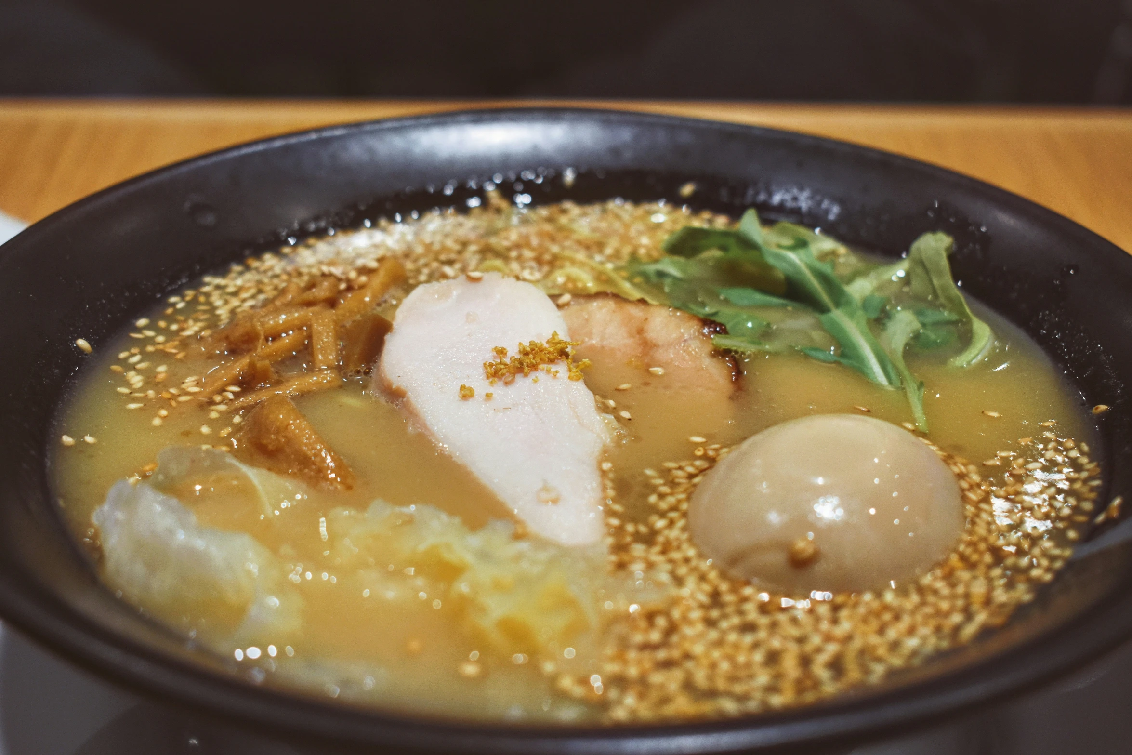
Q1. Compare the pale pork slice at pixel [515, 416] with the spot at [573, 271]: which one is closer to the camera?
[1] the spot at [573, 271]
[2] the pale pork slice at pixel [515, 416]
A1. 2

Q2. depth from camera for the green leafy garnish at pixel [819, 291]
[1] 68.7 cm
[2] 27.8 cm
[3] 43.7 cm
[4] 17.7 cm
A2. 2

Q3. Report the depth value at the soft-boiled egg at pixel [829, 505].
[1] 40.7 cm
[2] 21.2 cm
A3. 2

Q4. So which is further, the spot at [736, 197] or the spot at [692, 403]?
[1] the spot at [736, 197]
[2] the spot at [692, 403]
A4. 1

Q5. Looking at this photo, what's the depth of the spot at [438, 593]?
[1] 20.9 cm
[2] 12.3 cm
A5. 1

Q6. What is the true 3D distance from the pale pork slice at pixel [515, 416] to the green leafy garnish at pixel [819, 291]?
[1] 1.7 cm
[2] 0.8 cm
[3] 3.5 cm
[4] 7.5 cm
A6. 4

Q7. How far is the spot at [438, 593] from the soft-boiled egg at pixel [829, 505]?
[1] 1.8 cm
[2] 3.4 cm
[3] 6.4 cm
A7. 3

